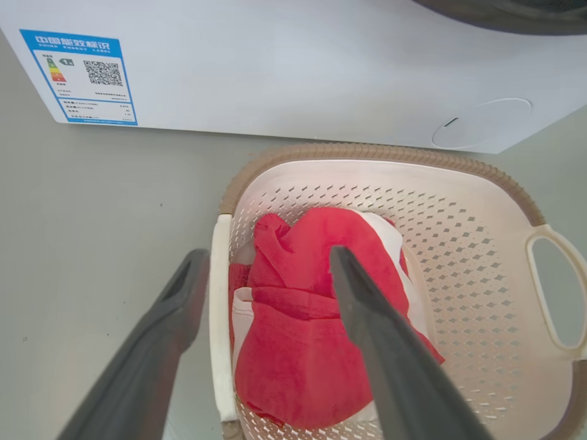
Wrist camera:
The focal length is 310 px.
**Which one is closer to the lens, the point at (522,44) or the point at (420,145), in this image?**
point at (522,44)

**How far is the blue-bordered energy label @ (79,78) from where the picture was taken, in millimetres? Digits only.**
238

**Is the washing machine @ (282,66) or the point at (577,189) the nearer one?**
washing machine @ (282,66)

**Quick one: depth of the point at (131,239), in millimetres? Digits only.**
305

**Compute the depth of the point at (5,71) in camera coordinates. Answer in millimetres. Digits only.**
312

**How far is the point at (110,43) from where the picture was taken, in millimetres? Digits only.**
211

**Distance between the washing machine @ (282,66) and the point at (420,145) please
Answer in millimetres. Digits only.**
236

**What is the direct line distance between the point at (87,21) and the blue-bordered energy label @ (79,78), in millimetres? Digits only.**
63

